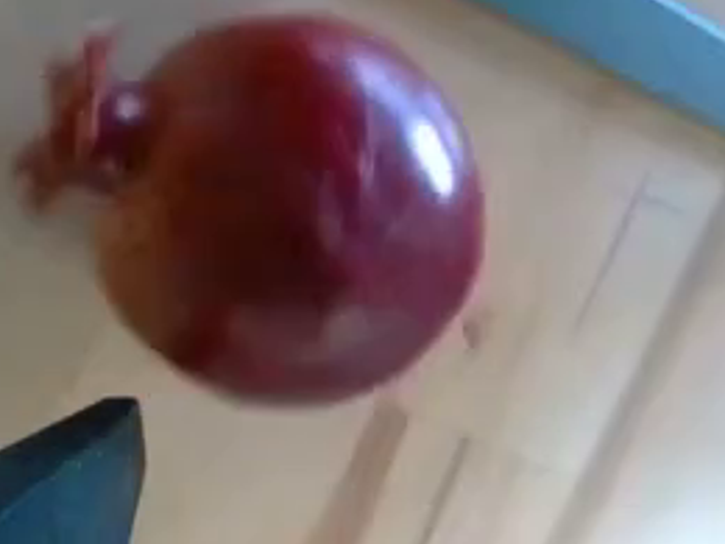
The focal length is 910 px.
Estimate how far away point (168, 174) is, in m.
0.10
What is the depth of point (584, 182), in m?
0.15
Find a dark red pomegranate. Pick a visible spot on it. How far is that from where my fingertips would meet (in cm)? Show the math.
Where the fingertips would meet: pixel (479, 426), depth: about 10.9 cm
Dark red pomegranate: pixel (277, 157), depth: about 9.6 cm
Forward = object depth - fingertip depth = 9.6 - 10.9 = -1.3 cm
Right of the fingertips: about -2.3 cm
Down from the fingertips: about -3.1 cm
Straight-line distance = sqrt(forward^2 + right^2 + down^2) = sqrt((-1.3)^2 + (-2.3)^2 + (-3.1)^2) = 4.1 cm
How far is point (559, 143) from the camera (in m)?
0.15
